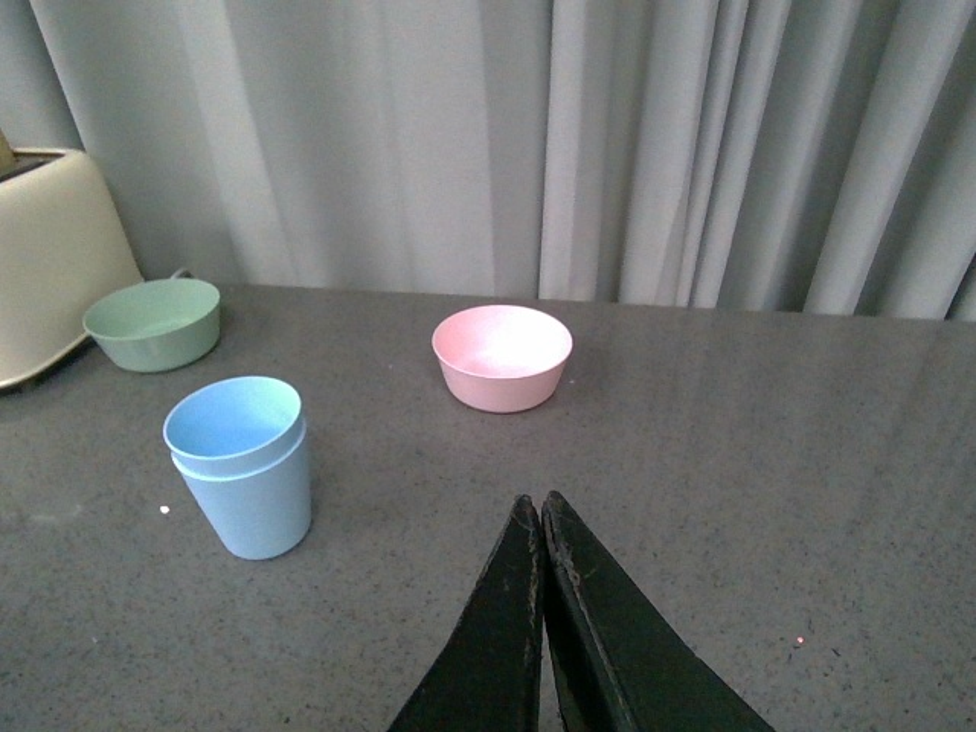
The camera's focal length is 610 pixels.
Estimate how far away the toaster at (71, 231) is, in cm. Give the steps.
Physical size ≈ 20.4 cm
Opposite edges: (71, 150), (71, 351)
Size in pixels = 351 - 150 = 201 px
Distance from the camera = focal length × physical size / size in pixels = 610 × 20.4 / 201 = 61.9 cm
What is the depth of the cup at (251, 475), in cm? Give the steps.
Physical size ≈ 11.6 cm
Opposite edges: (218, 381), (280, 554)
Size in pixels = √((280 - 218)² + (554 - 381)²) = 184 px
Distance from the camera = focal length × physical size / size in pixels = 610 × 11.6 / 184 = 38.5 cm
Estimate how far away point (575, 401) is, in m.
0.530
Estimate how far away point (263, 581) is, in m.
0.373
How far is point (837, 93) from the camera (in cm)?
56.3
